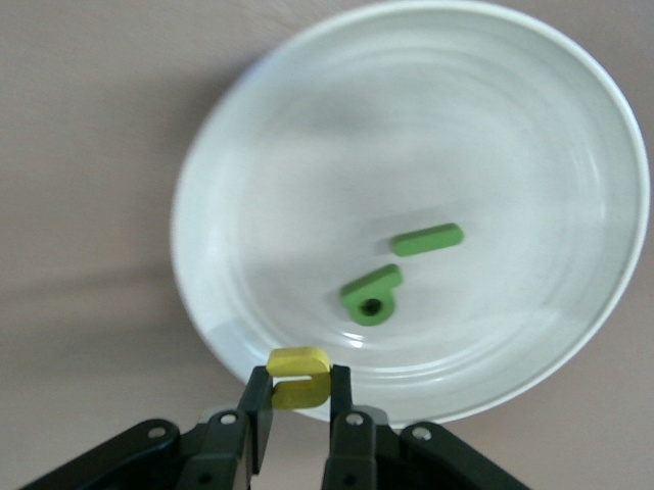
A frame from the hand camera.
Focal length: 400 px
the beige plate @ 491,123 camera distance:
16.4 cm.
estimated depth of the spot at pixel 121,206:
18.5 cm.
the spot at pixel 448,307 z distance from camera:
20.4 cm.
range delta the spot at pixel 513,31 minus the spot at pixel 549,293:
-5.8 cm.
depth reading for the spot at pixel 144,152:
17.4 cm.
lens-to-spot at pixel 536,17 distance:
15.2 cm.
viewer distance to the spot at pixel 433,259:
19.3 cm.
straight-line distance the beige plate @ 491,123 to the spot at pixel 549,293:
9.0 cm.
